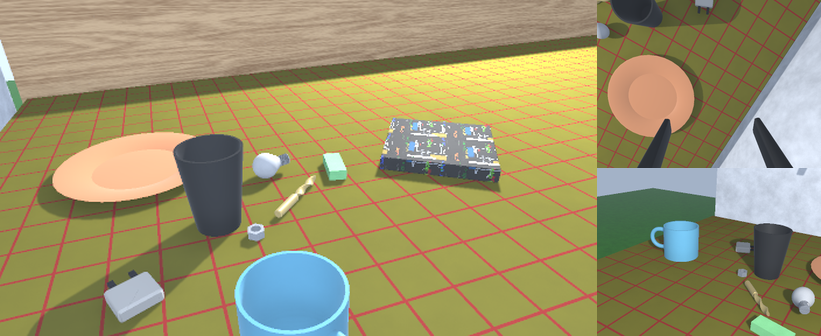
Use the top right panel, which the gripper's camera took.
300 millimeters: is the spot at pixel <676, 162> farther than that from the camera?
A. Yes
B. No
A. Yes
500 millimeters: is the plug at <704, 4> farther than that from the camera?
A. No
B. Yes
A. No
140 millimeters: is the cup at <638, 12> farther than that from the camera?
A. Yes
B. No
A. Yes
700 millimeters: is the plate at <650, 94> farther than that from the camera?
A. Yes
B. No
B. No
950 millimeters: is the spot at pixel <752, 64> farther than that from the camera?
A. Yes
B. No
B. No
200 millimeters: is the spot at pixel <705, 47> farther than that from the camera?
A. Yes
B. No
A. Yes
